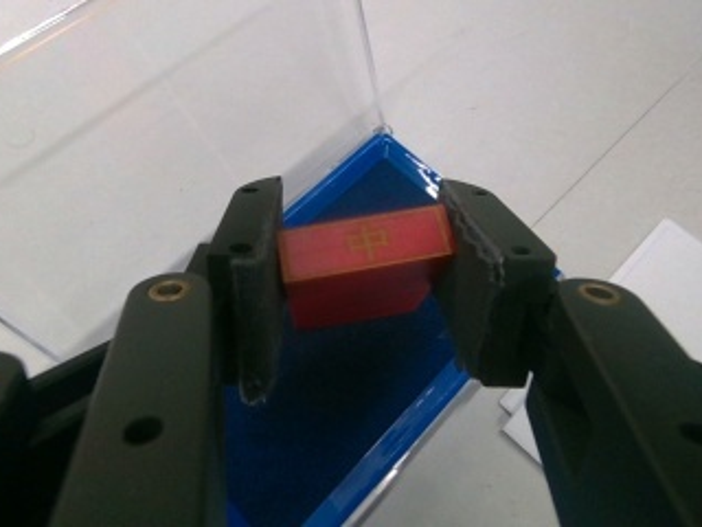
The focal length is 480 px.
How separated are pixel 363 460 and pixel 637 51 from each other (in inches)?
8.81

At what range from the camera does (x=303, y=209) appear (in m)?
0.165

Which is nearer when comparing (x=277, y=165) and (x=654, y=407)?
(x=654, y=407)

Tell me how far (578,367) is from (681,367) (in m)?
0.012

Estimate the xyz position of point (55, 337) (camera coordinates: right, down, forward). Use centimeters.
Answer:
(-10.3, 2.6, 16.0)

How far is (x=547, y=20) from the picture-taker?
23.4 centimetres

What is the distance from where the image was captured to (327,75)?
0.697 ft

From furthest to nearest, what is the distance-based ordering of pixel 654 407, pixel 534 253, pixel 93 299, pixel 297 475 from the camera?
pixel 93 299, pixel 297 475, pixel 534 253, pixel 654 407

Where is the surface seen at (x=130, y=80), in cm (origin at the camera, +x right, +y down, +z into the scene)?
(-9.8, -8.1, 20.5)

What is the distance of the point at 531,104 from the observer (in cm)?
21.3

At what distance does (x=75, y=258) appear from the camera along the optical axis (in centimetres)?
17.2

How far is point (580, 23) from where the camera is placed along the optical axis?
0.235 meters

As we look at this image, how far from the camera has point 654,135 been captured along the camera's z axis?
0.210 m

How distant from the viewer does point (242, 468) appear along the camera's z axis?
0.441 feet

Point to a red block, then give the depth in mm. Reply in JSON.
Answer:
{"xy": [367, 262], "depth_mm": 97}

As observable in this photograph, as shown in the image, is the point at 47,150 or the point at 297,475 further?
the point at 47,150

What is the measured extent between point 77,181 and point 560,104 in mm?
207

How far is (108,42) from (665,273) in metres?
0.254
